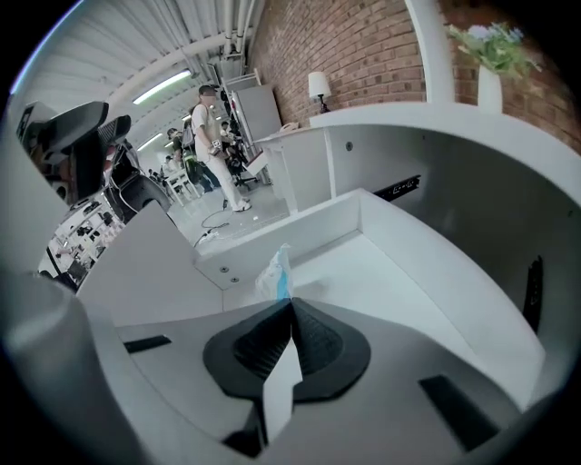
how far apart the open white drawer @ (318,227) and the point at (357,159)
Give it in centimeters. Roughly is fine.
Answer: My estimate is 14 cm.
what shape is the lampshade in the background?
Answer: It's roughly cylindrical.
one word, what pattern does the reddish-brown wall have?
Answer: Brick
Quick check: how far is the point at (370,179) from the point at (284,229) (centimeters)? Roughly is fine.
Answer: Just about 20 cm.
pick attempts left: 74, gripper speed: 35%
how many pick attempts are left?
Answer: 74 pick attempts
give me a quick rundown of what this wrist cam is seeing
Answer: The gripper is over an open white drawer with a crumpled, clear and light blue plastic item near its tips. Behind it is a large workspace with people standing around, equipment and ceiling lights. A lamp and a vase of flowers sit on white furniture by the wall on the right.
